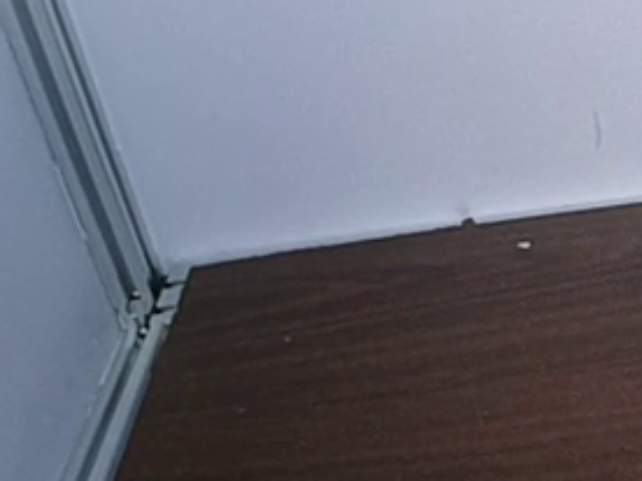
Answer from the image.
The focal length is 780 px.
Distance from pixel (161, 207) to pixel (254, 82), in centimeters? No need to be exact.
11 centimeters

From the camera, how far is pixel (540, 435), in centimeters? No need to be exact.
30 centimeters

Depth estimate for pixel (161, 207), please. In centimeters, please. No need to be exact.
51 centimeters

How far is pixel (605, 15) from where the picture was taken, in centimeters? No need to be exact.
44 centimeters

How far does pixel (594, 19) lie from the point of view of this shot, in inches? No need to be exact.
17 inches

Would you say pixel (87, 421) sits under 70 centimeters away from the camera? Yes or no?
yes

